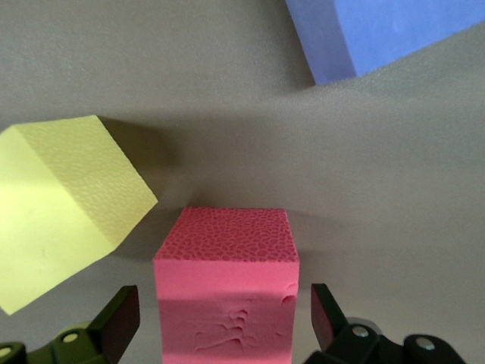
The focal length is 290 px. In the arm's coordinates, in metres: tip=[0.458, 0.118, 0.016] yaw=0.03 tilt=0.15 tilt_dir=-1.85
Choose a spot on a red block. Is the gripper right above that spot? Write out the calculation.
Red block: at (225, 279)
Where the gripper would land: (224, 290)
Gap right in the image ≈ 0.005 m
Gap up in the image ≈ 0.029 m
Image right, in the arm's axes = (cos(yaw), sin(yaw)) = (cos(0.03), sin(0.03)) = (1.000, 0.030)
Image up, in the arm's axes = (-sin(yaw), cos(yaw)) = (-0.030, 1.000)
Move = gap right * image right + gap up * image up = 0.005 * (1.000, 0.030) + 0.029 * (-0.030, 1.000) = (0.004, 0.029) m
Goal = tip + move = (0.458, 0.118) + (0.004, 0.029) = (0.462, 0.147) m
Length of the move = sqrt(0.004^2 + 0.029^2) = 0.029 m
Lined up (within 0.02 m)? 0.029 >= 0.02, so no
